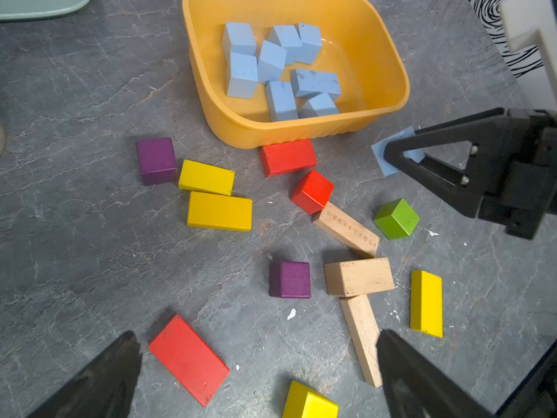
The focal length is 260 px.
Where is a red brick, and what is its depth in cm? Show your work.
Pixel: (182, 352)
Edges: (162, 331), (217, 389)
Apparent size = √((217 - 162)² + (389 - 331)²) = 80 px
Physical size ≈ 6.0 cm
Distance = focal length · physical size / apparent size = 260 · 6.0 / 80 = 19.5 cm
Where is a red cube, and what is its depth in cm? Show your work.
Pixel: (314, 189)
Edges: (301, 207), (325, 177)
Apparent size = √((325 - 301)² + (207 - 177)²) = 38 px
Physical size ≈ 3.8 cm
Distance = focal length · physical size / apparent size = 260 · 3.8 / 38 = 26.0 cm
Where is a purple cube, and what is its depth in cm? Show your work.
Pixel: (288, 273)
Edges: (269, 279), (309, 279)
Apparent size = 309 - 269 = 40 px
Physical size ≈ 3.6 cm
Distance = focal length · physical size / apparent size = 260 · 3.6 / 40 = 23.4 cm
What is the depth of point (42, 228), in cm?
20.4
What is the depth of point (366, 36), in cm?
33.3
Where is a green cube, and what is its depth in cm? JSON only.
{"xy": [395, 220], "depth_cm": 28.2}
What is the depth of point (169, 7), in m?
0.304
